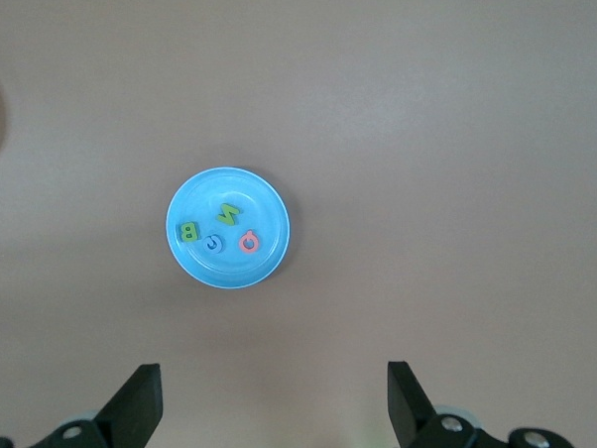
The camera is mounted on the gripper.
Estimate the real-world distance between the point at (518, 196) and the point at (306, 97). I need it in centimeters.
37.0
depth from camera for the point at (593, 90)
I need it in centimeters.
57.4
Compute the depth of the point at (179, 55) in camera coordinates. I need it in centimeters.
59.4
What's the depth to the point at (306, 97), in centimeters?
59.6
